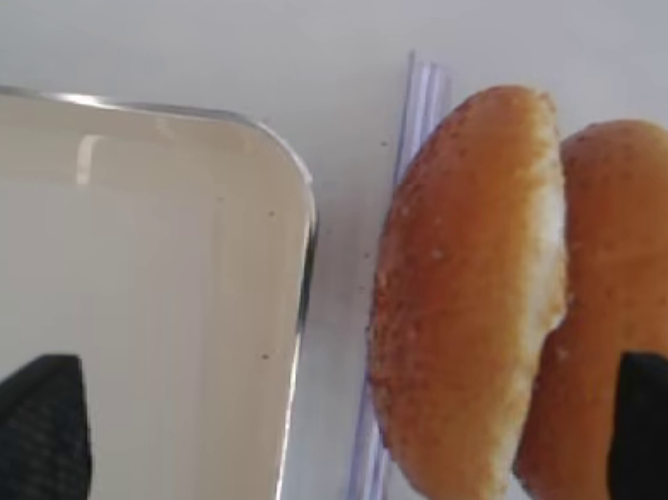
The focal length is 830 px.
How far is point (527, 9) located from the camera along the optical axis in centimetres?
24.2

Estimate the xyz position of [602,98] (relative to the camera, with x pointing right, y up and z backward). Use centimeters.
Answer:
(7.8, 4.4, -24.2)

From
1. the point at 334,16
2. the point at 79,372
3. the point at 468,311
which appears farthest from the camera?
the point at 334,16

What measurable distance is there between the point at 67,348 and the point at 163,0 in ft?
0.364

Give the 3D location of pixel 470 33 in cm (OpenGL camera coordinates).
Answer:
(4.0, 6.4, -24.4)

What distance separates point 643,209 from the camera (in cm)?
16.3

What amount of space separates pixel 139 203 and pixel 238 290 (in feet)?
0.133

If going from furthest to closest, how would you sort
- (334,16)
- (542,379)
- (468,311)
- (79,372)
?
(334,16) > (542,379) > (468,311) > (79,372)

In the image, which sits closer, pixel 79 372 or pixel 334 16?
pixel 79 372

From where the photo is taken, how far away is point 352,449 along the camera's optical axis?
25.8 centimetres

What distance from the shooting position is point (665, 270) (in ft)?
0.517

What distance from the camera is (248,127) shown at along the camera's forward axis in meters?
0.247

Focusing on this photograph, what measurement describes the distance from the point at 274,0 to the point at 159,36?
3.6 cm

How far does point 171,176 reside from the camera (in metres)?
0.255

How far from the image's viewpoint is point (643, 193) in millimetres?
165

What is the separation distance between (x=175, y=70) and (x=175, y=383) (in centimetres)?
9.6

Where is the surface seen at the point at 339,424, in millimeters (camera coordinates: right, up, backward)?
(2, -54, -258)

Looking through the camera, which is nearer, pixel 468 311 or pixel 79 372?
pixel 79 372

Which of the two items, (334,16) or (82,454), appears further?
(334,16)

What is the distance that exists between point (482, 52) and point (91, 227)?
13.0 centimetres

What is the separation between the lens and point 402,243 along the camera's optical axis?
0.169 m

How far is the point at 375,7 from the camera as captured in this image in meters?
0.246

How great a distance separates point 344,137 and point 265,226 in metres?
0.036
